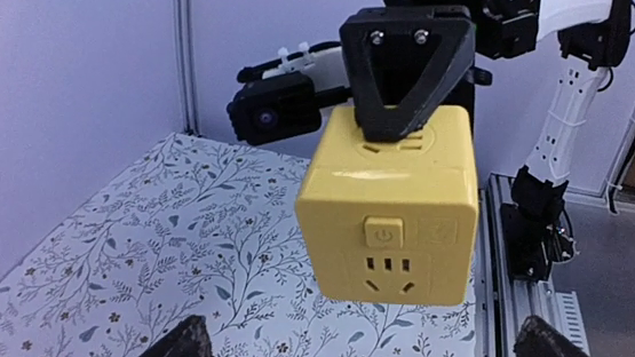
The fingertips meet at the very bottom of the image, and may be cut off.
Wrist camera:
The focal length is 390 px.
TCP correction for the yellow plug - Right by 0.007 m, up by 0.018 m
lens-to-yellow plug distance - 0.118 m
